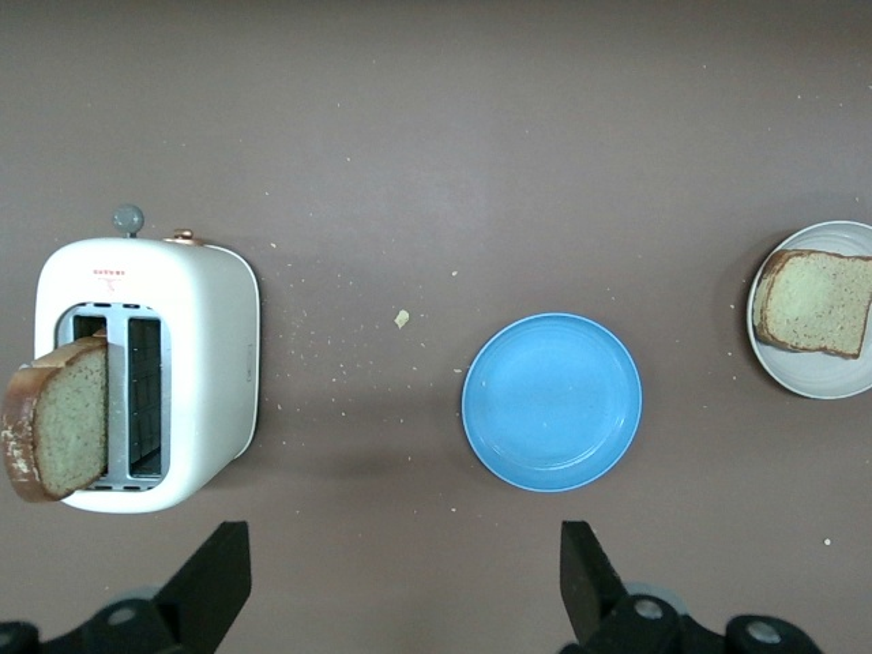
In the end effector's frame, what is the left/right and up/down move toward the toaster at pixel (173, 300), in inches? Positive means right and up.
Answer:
[-7.8, +2.6]
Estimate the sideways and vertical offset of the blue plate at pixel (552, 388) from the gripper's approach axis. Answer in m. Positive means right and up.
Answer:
[+0.134, -0.037]
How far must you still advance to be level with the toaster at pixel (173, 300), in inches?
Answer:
9.9
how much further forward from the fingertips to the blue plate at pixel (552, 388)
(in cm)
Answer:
42.4
